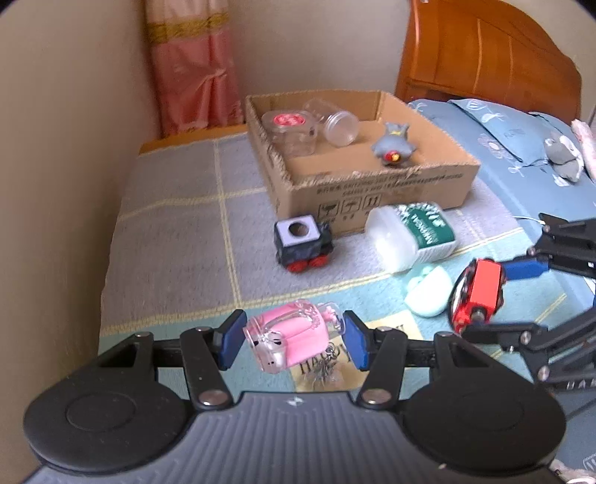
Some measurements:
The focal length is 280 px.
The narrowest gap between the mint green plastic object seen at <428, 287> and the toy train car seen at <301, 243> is 0.074 meters.
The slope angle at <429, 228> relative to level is 1 deg.
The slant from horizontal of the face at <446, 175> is 88 deg.
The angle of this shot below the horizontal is 50 deg.
